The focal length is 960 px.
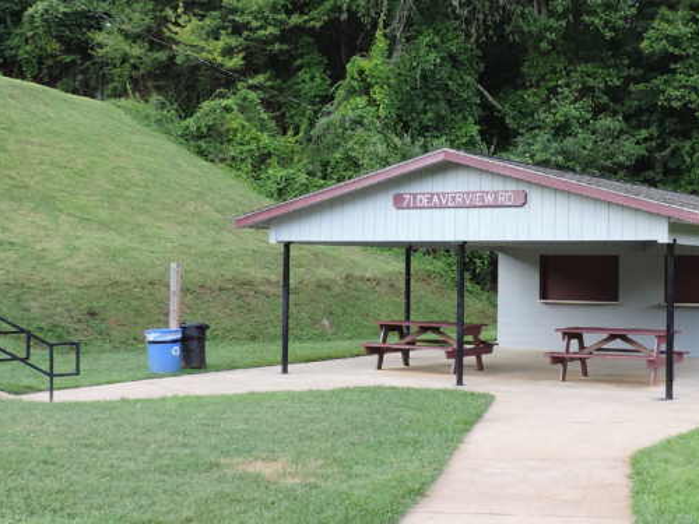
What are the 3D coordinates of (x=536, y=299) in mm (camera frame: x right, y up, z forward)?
(3752, -760, 19067)

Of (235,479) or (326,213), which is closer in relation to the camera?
(235,479)

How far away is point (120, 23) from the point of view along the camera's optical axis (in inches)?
1642

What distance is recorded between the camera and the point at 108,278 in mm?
20658

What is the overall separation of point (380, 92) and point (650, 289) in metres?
16.2

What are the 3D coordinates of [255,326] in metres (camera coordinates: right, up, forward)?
(-2.03, -1.39, 20.82)

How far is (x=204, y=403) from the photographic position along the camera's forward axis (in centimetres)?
1072

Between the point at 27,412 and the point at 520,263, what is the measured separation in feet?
39.2

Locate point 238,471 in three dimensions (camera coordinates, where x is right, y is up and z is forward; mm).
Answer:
(-809, -1532, 7061)

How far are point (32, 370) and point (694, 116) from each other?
26.1m

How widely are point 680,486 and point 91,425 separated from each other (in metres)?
5.12

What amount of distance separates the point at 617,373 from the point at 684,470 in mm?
7636

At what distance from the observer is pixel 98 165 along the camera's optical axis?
95.3ft

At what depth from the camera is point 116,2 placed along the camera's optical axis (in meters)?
42.9

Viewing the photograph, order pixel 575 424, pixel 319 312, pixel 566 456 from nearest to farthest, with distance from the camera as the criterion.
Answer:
pixel 566 456
pixel 575 424
pixel 319 312

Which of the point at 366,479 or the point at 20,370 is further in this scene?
the point at 20,370

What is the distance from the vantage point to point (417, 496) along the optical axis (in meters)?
6.62

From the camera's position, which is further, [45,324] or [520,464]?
[45,324]

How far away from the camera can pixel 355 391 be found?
1176cm

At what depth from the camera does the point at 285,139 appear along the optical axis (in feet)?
120

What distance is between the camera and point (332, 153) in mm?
33887

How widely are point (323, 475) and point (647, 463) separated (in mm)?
2578

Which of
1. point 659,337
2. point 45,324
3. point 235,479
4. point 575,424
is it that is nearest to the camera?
point 235,479
